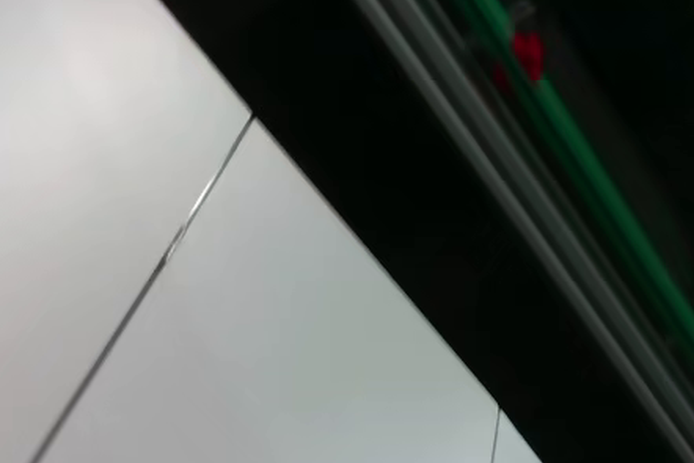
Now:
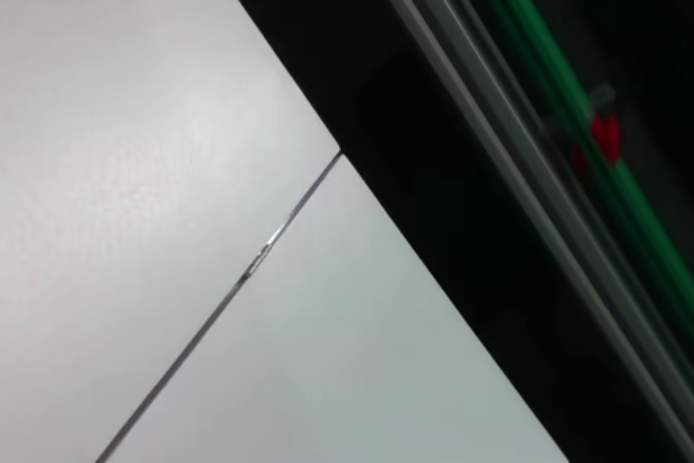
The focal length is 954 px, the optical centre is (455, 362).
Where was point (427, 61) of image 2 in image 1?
out of view
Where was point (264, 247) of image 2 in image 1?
[180, 228]
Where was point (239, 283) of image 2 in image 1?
[157, 269]
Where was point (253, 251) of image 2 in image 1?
[169, 235]
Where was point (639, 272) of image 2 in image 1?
[566, 190]
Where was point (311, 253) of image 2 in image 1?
[229, 227]
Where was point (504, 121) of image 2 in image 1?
[424, 41]
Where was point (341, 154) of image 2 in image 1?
[253, 118]
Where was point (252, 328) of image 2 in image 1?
[173, 314]
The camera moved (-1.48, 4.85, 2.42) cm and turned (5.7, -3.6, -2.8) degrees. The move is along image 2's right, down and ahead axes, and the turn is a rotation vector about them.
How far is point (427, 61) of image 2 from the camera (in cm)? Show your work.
Same point in image 1: out of view, so can't triangulate
Depth ≈ 207.2 cm
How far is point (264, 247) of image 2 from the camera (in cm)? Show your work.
Same point in image 1: (180, 228)
Lens distortion: small
With the camera's turn undone = (180, 228) rotated by (-5.7, 3.6, 2.8) degrees = (251, 314)
Shift in y = 314 − 247 = 67 px
Pixels from centre = 314 − 362 = -48 px
Depth = (focal length × move down − pixels from centre × move ahead) / shift = (954 × 4.85 − (-48) × 2.42) / 67 = (4626.9 − (-116.16)) / 67 = 4743.06 / 67 = 70.8 cm
